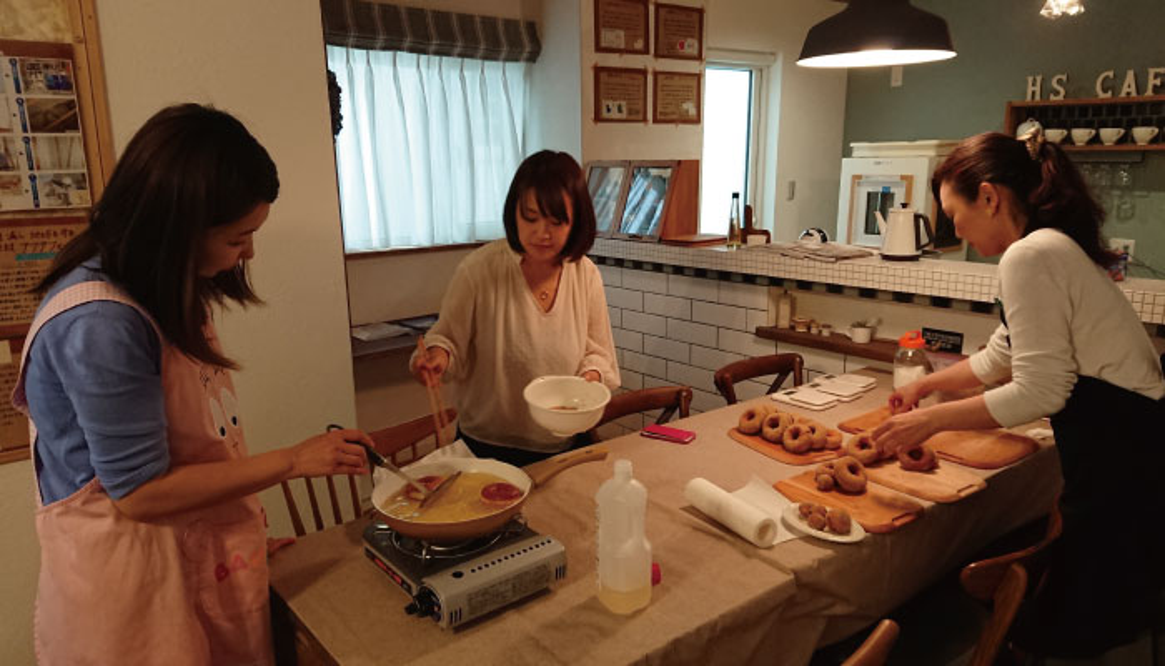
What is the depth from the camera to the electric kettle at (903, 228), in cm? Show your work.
Opposite edges: (879, 232), (933, 232)
True size parallel to the image plane ≈ 18.5 cm
Apparent size = 933 − 879 = 54 px
Focal length ≈ 750 px
Depth = focal length × true size / apparent size = 750 × 18.5 / 54 = 256.9 cm
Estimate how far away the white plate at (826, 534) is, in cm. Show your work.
Opposite edges: (782, 513), (865, 536)
True size parallel to the image plane ≈ 17.1 cm
Apparent size = √((865 − 782)² + (536 − 513)²) = 86 px
Depth = focal length × true size / apparent size = 750 × 17.1 / 86 = 149.1 cm
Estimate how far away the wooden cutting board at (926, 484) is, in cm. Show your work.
Opposite edges: (869, 481), (986, 482)
True size parallel to the image plane ≈ 26.5 cm
Apparent size = √((986 − 869)² + (482 − 481)²) = 117 px
Depth = focal length × true size / apparent size = 750 × 26.5 / 117 = 169.9 cm
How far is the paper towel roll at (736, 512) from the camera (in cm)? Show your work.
Opposite edges: (685, 487), (775, 537)
True size parallel to the image plane ≈ 20.4 cm
Apparent size = √((775 − 685)² + (537 − 487)²) = 103 px
Depth = focal length × true size / apparent size = 750 × 20.4 / 103 = 148.5 cm
